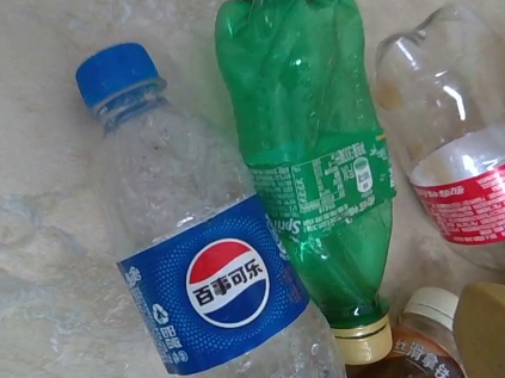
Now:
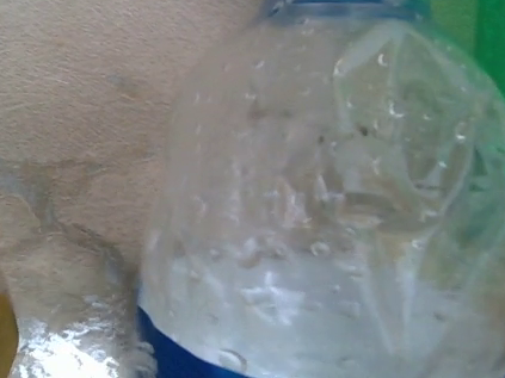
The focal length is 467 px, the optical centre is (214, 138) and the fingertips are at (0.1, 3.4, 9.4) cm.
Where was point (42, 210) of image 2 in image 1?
[33, 219]
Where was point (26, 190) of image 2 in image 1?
[25, 209]
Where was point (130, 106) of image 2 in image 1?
[76, 163]
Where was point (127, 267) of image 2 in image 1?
[79, 248]
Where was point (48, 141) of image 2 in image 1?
[35, 183]
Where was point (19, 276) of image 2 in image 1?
[22, 256]
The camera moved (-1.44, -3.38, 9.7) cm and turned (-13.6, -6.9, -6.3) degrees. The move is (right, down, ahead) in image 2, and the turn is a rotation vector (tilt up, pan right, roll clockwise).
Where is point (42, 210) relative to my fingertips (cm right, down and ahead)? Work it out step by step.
In image 1: (33, 219)
Lens distortion: small
Corrected for the turn = (33, 219) rotated by (13.6, 6.9, 6.3) degrees = (95, 90)
Parallax in y = 90 - 210 = -120 px
Pixels from centre = 90 - 138 = -48 px
Depth = (focal length * move down - pixels from centre * move ahead) / parallax = (467 * (-3.38) - (-48) * 9.7) / (-120) = (-1578.46 - (-465.6)) / (-120) = -1112.86 / (-120) = 9.3 cm
Right of the camera = (x - centre x) * depth / focal length = (42 - 214) * 9.3 / 467 = -3.4 cm
Down from the camera = (y - centre y) * depth / focal length = (210 - 138) * 9.3 / 467 = 1.4 cm
From the fingertips = (right, down, depth) - fingertips = (-3.4, 1.4, 9.3) - (0.1, 3.4, 9.4) = (-3.5, -2.0, -0.1) cm
Between the fingers? no
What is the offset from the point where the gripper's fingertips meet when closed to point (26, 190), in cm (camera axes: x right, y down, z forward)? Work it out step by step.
In image 1: (25, 209)
Lens distortion: small
Corrected for the turn = (25, 209) rotated by (13.6, 6.9, 6.3) degrees = (88, 80)
Parallax in y = 80 - 190 = -110 px
Pixels from centre = 80 - 138 = -58 px
Depth = (focal length * move down - pixels from centre * move ahead) / parallax = (467 * (-3.38) - (-58) * 9.7) / (-110) = (-1578.46 - (-562.6)) / (-110) = -1015.86 / (-110) = 9.2 cm
Right of the camera = (x - centre x) * depth / focal length = (26 - 214) * 9.2 / 467 = -3.7 cm
Down from the camera = (y - centre y) * depth / focal length = (190 - 138) * 9.2 / 467 = 1.0 cm
From the fingertips = (right, down, depth) - fingertips = (-3.7, 1.0, 9.2) - (0.1, 3.4, 9.4) = (-3.8, -2.4, -0.2) cm
Between the fingers? no
